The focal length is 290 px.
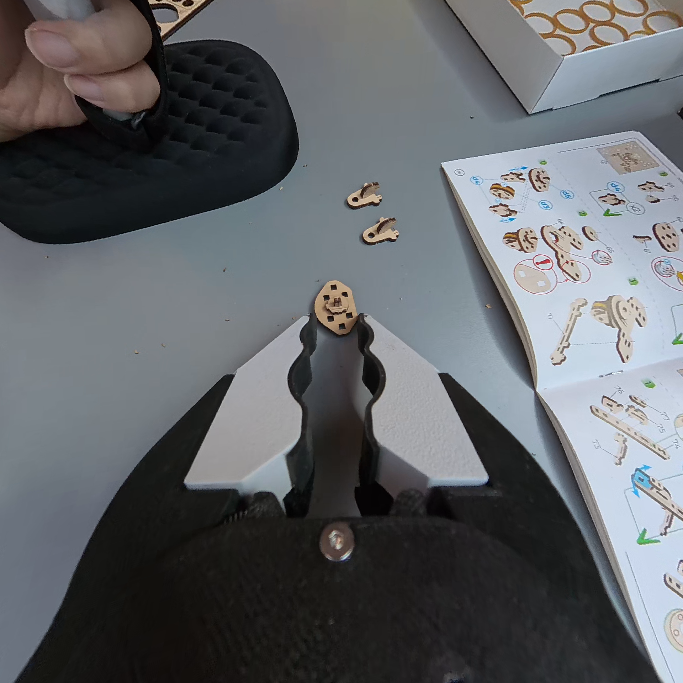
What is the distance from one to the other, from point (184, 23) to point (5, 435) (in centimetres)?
31.1

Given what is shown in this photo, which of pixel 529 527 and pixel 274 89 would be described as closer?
pixel 529 527

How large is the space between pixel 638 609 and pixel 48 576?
24.6 centimetres

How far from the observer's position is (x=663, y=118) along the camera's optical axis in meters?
0.202

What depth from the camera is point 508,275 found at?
153 millimetres

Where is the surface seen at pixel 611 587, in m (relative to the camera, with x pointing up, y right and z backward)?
(-0.106, 0.116, -0.123)

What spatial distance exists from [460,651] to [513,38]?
30.6cm

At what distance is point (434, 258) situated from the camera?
0.553ft

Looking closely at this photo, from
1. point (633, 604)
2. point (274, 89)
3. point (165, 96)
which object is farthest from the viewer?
point (274, 89)

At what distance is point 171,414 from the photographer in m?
0.142

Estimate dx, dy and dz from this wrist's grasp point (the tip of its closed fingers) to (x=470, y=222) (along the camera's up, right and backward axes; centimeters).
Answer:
(5.7, 7.8, -1.7)

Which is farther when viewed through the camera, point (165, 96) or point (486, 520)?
point (165, 96)

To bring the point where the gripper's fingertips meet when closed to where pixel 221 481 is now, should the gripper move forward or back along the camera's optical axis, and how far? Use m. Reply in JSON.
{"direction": "back", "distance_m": 0.090}

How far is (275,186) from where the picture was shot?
0.182 meters

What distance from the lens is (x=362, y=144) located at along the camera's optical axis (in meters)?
0.193

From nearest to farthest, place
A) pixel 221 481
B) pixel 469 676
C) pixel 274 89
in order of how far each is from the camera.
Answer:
pixel 469 676 → pixel 221 481 → pixel 274 89

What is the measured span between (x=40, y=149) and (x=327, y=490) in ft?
0.809

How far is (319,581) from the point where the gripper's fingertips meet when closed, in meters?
0.119

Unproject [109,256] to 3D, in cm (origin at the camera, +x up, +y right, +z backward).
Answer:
(5.0, -13.6, -16.7)

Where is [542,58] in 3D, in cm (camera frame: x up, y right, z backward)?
(17.8, 12.6, -18.0)

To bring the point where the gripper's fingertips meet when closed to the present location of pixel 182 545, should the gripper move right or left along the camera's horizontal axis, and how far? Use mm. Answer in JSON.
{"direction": "left", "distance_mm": 28}

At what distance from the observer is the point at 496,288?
0.536 feet

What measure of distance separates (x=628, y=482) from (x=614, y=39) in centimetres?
32.7

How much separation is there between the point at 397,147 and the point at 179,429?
208mm

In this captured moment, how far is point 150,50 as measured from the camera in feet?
0.459

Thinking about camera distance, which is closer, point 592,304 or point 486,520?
point 486,520

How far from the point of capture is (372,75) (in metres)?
0.211
